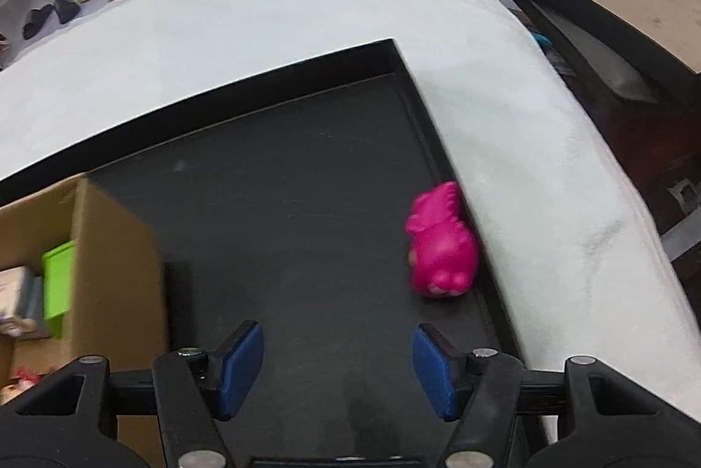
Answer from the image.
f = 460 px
gripper opening for the pink toy - 3.7 cm
the pink toy/the tray farther from lens - the tray
